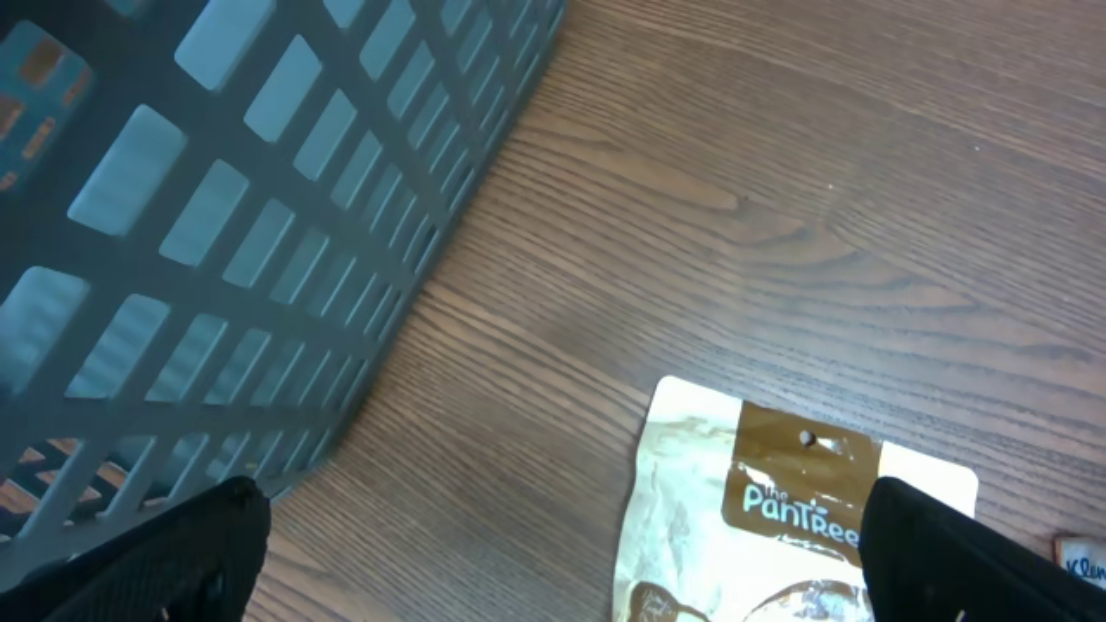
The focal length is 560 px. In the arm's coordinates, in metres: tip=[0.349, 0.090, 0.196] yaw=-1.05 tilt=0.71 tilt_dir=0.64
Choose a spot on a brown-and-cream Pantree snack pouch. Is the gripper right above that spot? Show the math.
Brown-and-cream Pantree snack pouch: at (757, 476)
Where the gripper would land: (591, 475)
Error right in the picture ≈ 0.080 m
Error up in the picture ≈ 0.000 m
Picture right, in the arm's axes = (cos(yaw), sin(yaw)) = (cos(-1.05), sin(-1.05)) = (0.498, -0.867)
Picture up, in the arm's axes = (-sin(yaw), cos(yaw)) = (0.867, 0.498)
Move = error right × picture right + error up × picture up = 0.080 × (0.498, -0.867) + 0.000 × (0.867, 0.498) = (0.040, -0.069) m
New position = tip + move = (0.349, 0.090) + (0.040, -0.069) = (0.389, 0.021) m
Distance to move = √(0.040² + (-0.069)²) = 0.080 m
Lined up (within 0.02 m)? 0.080 ≥ 0.02, so no
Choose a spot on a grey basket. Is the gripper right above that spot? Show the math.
Grey basket: at (251, 140)
Where the gripper would land: (591, 475)
Error right in the picture ≈ -0.078 m
Error up in the picture ≈ 0.084 m
Picture right, in the arm's axes = (cos(yaw), sin(yaw)) = (cos(-1.05), sin(-1.05)) = (0.498, -0.867)
Picture up, in the arm's axes = (-sin(yaw), cos(yaw)) = (0.867, 0.498)
Move = error right × picture right + error up × picture up = -0.078 × (0.498, -0.867) + 0.084 × (0.867, 0.498) = (0.034, 0.109) m
New position = tip + move = (0.349, 0.090) + (0.034, 0.109) = (0.383, 0.199) m
Distance to move = √(0.034² + 0.109²) = 0.114 m
Lined up (within 0.02 m)? 0.114 ≥ 0.02, so no
